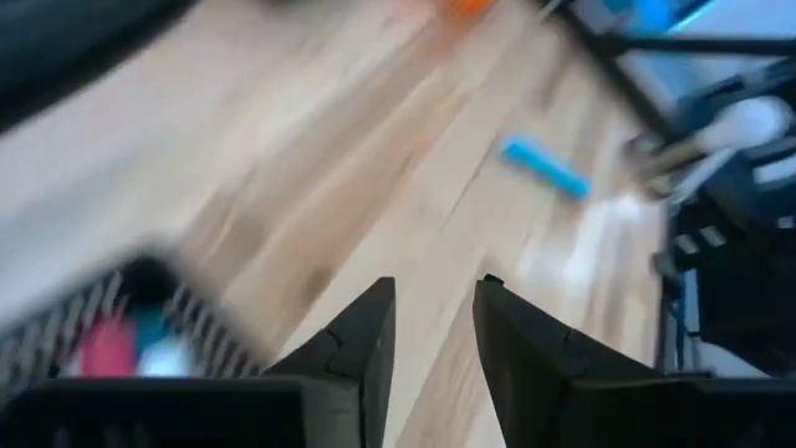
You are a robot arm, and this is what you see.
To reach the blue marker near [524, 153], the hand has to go right.
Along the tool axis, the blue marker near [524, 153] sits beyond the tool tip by 12 in.
